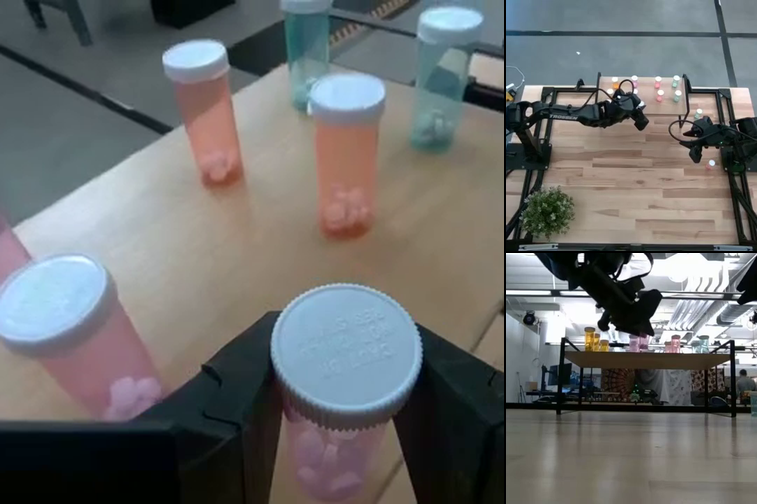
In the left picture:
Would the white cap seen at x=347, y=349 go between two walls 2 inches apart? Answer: yes
